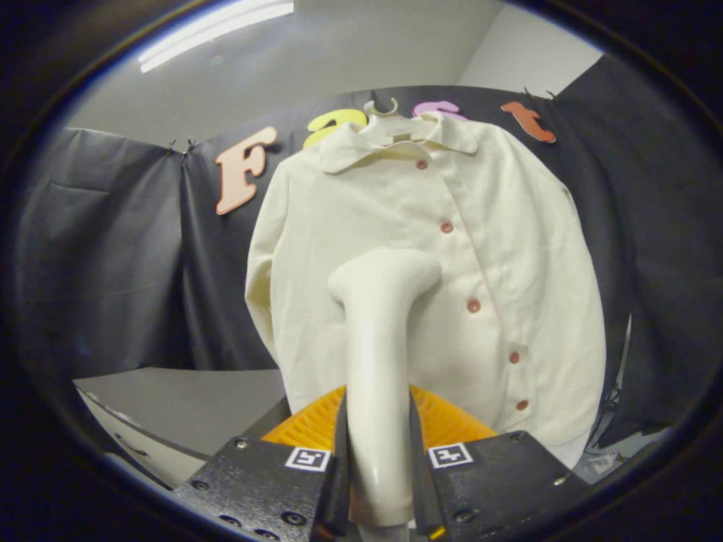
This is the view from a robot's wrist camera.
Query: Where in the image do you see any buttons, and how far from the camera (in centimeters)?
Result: 473,306, 23.3 cm
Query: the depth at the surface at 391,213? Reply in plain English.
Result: From the viewpoint of this photo, the surface at 391,213 is 27.7 cm away.
